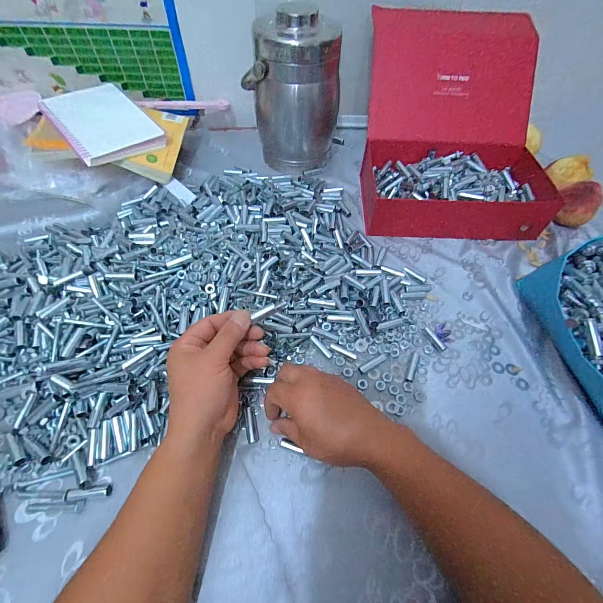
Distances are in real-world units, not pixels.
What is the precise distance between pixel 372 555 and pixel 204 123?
0.870 m

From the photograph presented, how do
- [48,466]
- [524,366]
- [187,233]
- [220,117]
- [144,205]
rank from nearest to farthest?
[48,466], [524,366], [187,233], [144,205], [220,117]

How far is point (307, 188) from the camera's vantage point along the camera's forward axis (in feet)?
1.964

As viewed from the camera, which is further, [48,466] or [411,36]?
[411,36]

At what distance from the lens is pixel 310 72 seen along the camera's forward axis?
1.726 feet

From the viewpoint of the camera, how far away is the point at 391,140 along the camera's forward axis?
587 mm

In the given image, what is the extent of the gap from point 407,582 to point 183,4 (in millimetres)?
936

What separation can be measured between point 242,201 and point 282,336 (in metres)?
0.272

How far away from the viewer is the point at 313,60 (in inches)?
20.19

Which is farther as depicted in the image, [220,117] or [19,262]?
[220,117]

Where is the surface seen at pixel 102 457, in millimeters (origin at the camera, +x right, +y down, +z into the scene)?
(-219, 172, 326)

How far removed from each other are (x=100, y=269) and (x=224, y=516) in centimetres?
36.0

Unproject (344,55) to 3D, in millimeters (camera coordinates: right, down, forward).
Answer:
(96, -548, 689)

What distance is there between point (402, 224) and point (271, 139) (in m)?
0.307

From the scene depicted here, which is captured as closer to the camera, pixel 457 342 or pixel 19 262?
pixel 457 342

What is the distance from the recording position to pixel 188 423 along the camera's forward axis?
0.855 ft

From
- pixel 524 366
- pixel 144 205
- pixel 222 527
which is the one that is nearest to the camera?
pixel 222 527

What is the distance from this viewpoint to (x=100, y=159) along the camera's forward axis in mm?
533

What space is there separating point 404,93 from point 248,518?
708 millimetres

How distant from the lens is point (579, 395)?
368 millimetres

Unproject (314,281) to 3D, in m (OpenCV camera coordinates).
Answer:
(0.019, -0.029, 0.436)

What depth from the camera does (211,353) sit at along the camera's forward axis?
281 mm

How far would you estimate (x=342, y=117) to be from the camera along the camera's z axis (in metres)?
0.754
